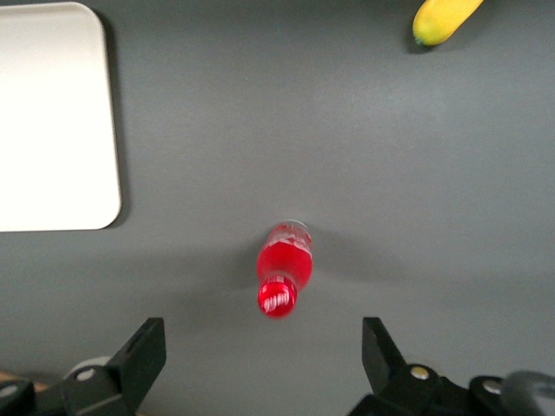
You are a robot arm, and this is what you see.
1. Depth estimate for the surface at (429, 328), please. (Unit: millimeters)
roughly 420 millimeters
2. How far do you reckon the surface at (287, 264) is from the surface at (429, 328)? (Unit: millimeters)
roughly 257 millimeters
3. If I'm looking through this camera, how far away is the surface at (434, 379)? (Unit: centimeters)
roughly 9.1 centimeters
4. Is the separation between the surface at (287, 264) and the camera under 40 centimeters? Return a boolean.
true
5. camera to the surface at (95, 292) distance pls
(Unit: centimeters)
roughly 43.7 centimeters
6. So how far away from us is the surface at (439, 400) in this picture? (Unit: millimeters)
roughly 86 millimeters
